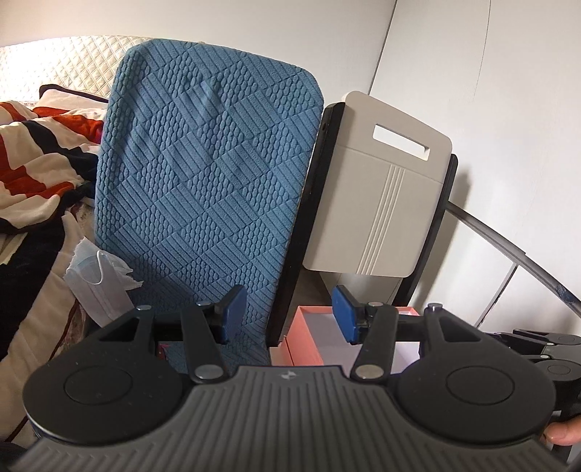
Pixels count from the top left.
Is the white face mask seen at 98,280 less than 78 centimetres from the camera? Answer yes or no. yes
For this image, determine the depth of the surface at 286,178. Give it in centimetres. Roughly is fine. 43 centimetres
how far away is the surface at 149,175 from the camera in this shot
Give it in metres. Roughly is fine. 0.39 metres
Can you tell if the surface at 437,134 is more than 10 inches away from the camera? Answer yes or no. yes
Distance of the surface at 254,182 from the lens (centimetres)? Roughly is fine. 43 centimetres
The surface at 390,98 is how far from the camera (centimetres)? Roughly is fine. 105 centimetres
